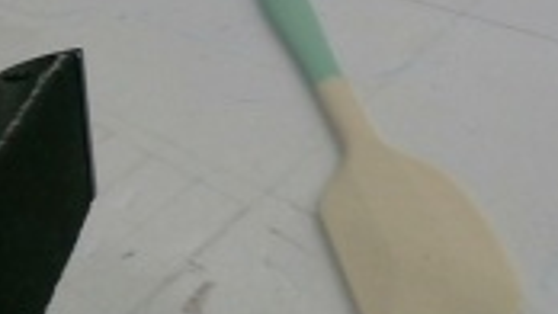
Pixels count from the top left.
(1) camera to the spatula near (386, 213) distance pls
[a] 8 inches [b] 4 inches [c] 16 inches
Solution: a
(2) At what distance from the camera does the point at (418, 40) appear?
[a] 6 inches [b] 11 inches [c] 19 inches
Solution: b
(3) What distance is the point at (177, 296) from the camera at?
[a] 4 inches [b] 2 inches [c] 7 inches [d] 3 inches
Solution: c
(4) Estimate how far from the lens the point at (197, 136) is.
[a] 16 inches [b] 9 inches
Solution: b
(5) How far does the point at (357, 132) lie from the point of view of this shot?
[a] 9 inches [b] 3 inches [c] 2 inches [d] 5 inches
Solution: a
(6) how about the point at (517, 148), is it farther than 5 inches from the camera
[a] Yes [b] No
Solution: a
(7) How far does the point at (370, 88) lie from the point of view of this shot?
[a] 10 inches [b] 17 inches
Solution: a
